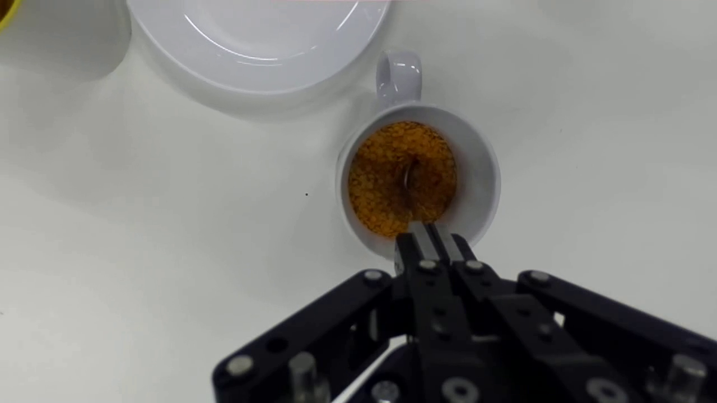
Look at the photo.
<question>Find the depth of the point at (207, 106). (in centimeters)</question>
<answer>28.4 cm</answer>
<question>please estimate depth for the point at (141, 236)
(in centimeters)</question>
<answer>29.5 cm</answer>
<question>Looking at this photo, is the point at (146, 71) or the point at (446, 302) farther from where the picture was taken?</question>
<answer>the point at (146, 71)</answer>
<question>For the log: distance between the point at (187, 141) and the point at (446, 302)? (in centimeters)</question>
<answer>24.9 cm</answer>
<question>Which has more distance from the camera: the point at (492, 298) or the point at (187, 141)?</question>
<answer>the point at (187, 141)</answer>
